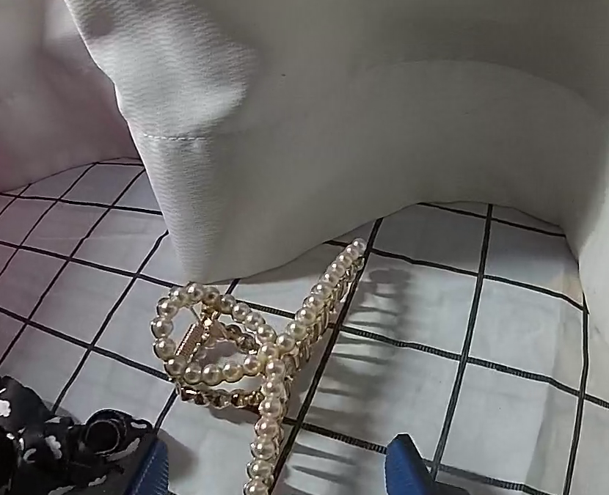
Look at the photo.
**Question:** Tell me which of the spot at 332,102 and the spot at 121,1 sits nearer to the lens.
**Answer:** the spot at 121,1

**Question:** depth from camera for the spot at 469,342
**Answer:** 15.1 centimeters

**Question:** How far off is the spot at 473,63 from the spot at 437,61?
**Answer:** 1.4 centimeters

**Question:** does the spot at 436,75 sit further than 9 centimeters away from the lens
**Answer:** yes

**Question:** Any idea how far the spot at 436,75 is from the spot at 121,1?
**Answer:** 11.5 centimeters

